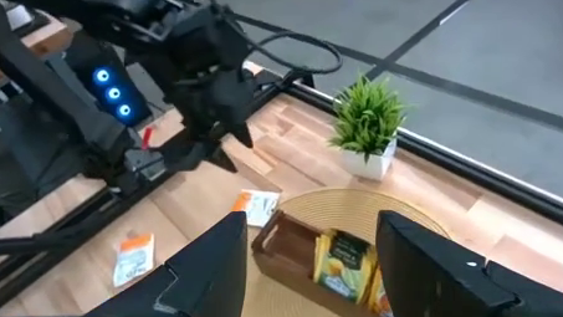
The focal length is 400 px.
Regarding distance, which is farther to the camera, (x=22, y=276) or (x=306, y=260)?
(x=22, y=276)

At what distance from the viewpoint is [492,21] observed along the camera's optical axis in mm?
2324

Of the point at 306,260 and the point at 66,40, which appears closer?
the point at 306,260

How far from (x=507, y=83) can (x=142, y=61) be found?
193.7 centimetres

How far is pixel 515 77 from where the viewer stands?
1.964 meters

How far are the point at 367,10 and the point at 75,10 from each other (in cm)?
256.6

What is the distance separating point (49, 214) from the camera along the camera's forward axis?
0.767 meters

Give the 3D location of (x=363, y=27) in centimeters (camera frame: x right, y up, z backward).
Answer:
(52.6, 83.7, -260.2)

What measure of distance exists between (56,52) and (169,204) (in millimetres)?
1098

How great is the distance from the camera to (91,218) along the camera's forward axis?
0.712 metres

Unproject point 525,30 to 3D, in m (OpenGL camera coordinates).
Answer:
(1.330, 0.699, -2.198)

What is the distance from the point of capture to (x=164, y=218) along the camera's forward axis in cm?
69.5

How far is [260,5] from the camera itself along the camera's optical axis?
10.491 feet

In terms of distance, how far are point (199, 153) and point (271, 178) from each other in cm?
20.9

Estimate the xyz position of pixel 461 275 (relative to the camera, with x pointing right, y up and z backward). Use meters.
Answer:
(0.032, -0.021, -0.072)

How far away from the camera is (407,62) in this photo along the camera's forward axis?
2245 millimetres

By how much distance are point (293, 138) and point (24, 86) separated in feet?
1.436

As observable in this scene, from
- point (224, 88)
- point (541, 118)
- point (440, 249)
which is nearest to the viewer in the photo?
point (440, 249)

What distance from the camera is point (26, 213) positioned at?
0.788m

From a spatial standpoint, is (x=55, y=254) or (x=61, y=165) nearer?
(x=55, y=254)

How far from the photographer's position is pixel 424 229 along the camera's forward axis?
9.5cm

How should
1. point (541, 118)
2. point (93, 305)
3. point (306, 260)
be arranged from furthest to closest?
point (541, 118) > point (93, 305) > point (306, 260)

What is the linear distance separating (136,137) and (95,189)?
13.2 centimetres
